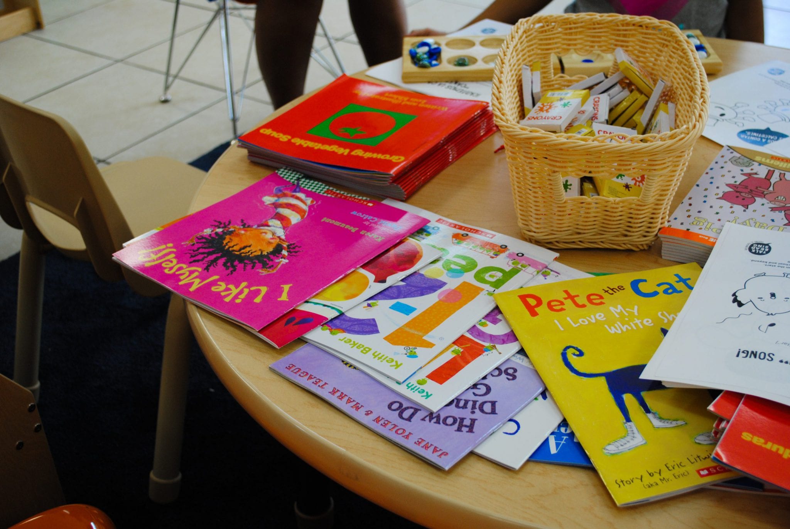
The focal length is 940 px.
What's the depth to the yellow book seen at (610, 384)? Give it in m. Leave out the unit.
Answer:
0.789
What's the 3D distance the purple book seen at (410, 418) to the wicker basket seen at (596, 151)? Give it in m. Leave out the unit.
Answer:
0.299
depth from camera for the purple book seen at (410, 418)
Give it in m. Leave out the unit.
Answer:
0.773
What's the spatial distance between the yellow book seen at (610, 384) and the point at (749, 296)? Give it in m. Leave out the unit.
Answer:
0.152
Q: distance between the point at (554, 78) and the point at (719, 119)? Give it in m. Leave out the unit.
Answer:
0.211
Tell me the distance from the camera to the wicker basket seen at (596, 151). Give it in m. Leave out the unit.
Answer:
0.858
